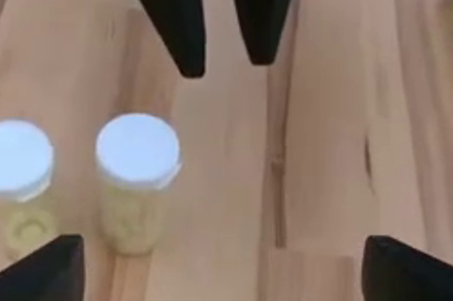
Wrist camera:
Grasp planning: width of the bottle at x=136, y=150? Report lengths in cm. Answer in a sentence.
The bottle at x=136, y=150 has a width of 2.2 centimetres.
